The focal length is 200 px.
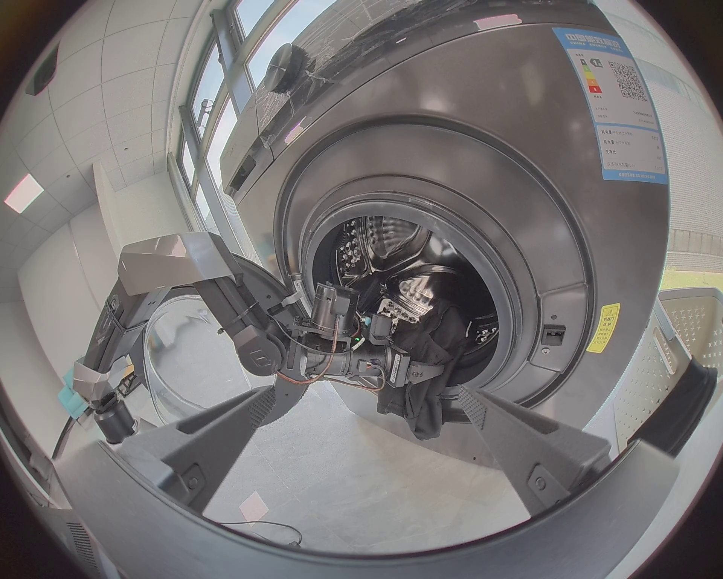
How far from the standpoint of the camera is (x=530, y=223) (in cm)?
11.3

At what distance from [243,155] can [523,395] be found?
1.681 feet

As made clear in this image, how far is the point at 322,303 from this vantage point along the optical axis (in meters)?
0.221

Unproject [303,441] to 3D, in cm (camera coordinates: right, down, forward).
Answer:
(-20.8, 53.8, 56.7)

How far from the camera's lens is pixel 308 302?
0.372m

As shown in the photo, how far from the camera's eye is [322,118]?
0.150 metres

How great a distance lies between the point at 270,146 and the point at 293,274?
217 mm

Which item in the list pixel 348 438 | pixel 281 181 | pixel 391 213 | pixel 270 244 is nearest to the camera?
pixel 391 213

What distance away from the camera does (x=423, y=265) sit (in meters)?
0.513

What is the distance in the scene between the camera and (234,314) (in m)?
0.187

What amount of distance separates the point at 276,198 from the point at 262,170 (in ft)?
0.154

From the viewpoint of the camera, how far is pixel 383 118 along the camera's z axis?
12.7cm

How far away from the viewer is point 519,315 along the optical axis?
15.1 cm

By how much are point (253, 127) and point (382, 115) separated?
0.642 ft

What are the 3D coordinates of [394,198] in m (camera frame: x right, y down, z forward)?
(0.029, -0.083, 0.167)

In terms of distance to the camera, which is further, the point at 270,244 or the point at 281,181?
the point at 270,244

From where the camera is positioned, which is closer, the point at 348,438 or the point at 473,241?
the point at 473,241

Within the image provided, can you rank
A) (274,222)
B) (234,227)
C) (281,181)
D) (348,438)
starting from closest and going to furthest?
(281,181), (274,222), (348,438), (234,227)

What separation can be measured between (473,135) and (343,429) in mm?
766

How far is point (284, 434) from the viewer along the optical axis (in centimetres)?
60.7

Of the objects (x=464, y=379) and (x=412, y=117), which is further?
(x=464, y=379)

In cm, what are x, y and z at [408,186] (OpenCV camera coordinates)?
(4.0, -9.0, 15.8)

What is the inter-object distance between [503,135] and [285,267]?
1.184 feet
